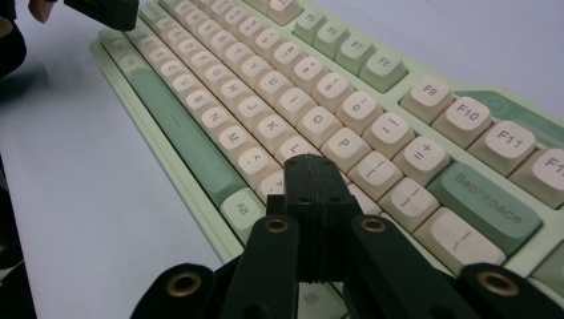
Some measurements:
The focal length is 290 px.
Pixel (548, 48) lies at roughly 7.2 inches from the camera.
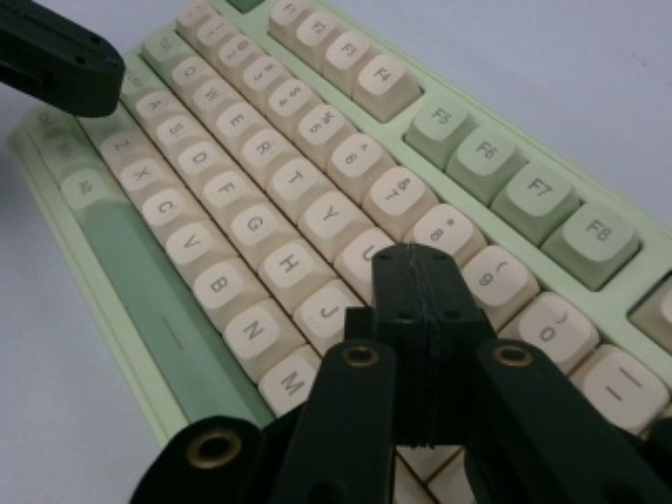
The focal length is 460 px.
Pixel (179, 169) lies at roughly 6.5 inches from the camera.
